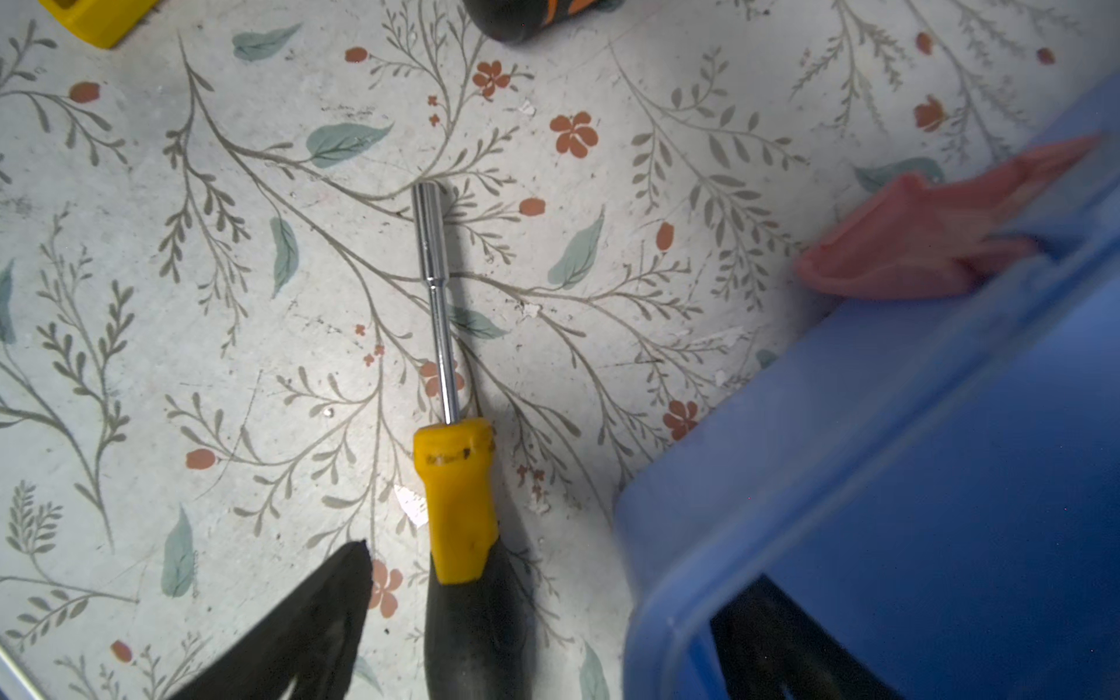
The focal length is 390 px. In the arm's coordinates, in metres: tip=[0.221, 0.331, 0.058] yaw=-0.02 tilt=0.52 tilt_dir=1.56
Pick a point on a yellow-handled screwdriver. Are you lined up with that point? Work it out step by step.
Yellow-handled screwdriver: pixel (456, 503)
Where the gripper would land: (536, 498)
Error right in the image ~ -0.023 m
Error up in the image ~ 0.006 m
Image right, in the arm's axes = (cos(yaw), sin(yaw)) = (cos(-0.02), sin(-0.02)) = (1.000, -0.020)
Image up, in the arm's axes = (-sin(yaw), cos(yaw)) = (0.020, 1.000)
Move = error right * image right + error up * image up = -0.023 * (1.000, -0.020) + 0.006 * (0.020, 1.000) = (-0.023, 0.006) m
New position = tip + move = (0.221, 0.331) + (-0.023, 0.006) = (0.198, 0.337) m
Length of the move = sqrt((-0.023)**2 + 0.006**2) = 0.024 m
Lined up (within 0.02 m)? 0.024 >= 0.02, so no
